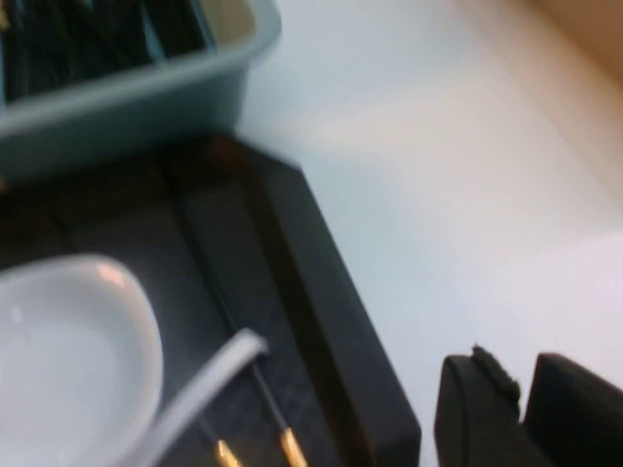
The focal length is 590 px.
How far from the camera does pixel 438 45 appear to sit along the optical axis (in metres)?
0.45

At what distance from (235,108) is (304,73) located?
84 mm

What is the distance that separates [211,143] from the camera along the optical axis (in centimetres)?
39.3

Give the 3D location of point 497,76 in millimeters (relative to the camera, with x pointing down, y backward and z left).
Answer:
(-112, -433, -133)

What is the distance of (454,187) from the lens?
0.39m

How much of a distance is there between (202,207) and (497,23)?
271 millimetres

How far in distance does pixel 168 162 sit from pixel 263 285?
11.4cm

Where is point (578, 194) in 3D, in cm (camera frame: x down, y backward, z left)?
(-2.4, -37.7, -16.6)

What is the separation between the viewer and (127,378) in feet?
1.02

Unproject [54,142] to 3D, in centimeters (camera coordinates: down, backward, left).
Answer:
(-5.3, -33.9, 15.0)

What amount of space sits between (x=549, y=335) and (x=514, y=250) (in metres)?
0.06

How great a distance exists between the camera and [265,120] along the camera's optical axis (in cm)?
42.4

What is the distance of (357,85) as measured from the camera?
0.44 meters

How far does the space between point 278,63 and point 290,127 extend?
0.218 feet

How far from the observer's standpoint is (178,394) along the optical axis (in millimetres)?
312

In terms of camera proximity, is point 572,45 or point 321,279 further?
point 572,45

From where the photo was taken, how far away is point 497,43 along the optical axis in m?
0.45

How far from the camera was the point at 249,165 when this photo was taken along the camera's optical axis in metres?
0.36

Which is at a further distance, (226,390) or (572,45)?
(572,45)

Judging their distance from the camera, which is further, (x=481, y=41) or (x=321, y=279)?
(x=481, y=41)

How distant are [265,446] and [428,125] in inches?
13.42
